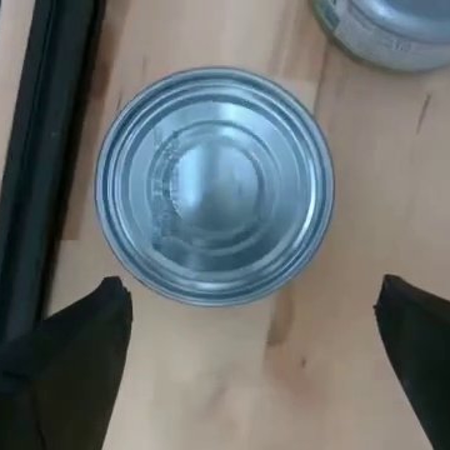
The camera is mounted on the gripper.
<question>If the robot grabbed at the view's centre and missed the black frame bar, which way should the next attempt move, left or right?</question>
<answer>Left</answer>
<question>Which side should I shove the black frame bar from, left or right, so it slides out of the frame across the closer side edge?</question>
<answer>Right</answer>
